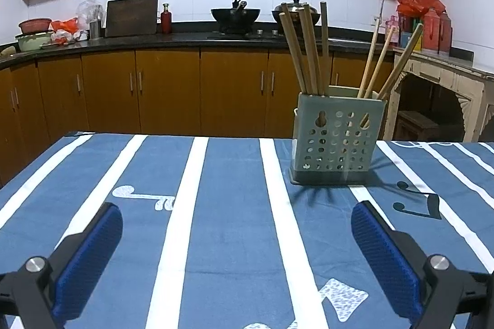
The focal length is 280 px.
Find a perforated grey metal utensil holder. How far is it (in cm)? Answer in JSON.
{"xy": [333, 148], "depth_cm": 40.8}
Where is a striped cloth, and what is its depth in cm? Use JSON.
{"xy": [237, 296], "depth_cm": 23.3}
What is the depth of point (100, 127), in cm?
168.3
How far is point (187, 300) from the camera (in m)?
0.22
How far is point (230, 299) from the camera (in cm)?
23.0
